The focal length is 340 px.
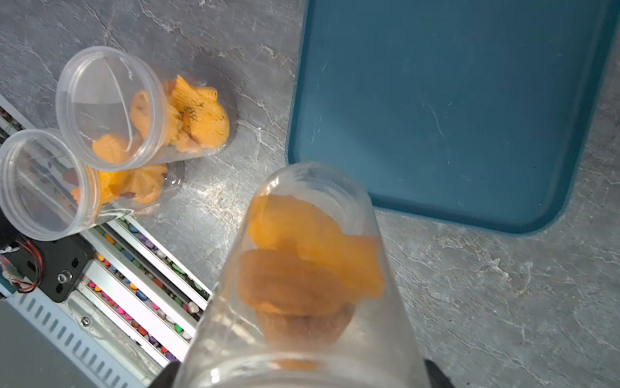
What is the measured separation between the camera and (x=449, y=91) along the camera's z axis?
0.891 feet

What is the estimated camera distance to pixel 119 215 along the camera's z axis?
0.273 meters

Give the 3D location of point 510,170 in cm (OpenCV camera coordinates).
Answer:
(15.9, -1.7, 27.6)

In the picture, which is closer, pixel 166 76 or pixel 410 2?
pixel 410 2

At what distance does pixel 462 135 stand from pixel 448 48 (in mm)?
64

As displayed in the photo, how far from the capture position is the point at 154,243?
32.7 cm

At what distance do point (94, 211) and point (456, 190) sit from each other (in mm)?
268

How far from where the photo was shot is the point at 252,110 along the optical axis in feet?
0.966

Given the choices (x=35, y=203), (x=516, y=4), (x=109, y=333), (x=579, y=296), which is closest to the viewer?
(x=35, y=203)

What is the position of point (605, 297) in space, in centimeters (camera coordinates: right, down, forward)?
(24.0, 7.9, 28.6)

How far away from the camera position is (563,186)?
0.269 m

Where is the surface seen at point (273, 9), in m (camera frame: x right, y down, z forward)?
(-0.031, -0.144, 0.280)

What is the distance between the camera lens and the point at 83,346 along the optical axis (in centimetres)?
35.3

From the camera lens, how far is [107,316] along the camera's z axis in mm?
348

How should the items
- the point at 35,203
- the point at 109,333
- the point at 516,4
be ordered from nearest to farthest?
the point at 35,203, the point at 516,4, the point at 109,333

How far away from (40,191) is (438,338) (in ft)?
1.058

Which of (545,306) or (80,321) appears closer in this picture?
(545,306)

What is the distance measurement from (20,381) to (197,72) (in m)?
0.387

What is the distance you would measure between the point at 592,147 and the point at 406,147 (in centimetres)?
13.8

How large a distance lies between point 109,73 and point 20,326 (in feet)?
1.122

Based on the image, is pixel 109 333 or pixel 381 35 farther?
pixel 109 333

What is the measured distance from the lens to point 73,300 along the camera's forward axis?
1.132 feet

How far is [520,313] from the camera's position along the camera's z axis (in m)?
0.295
